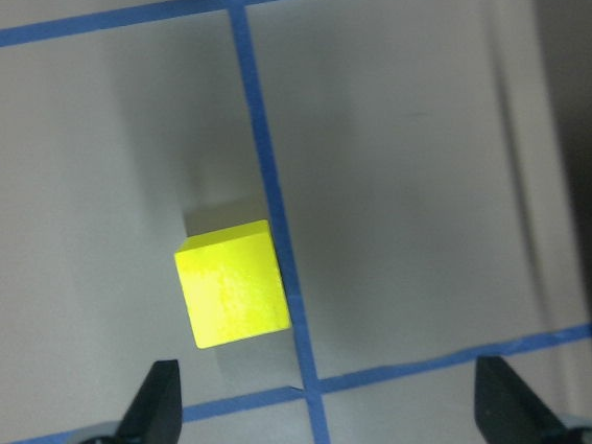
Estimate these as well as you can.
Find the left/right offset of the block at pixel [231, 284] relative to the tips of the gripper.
left: 4 centimetres

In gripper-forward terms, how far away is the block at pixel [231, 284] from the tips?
about 9 centimetres

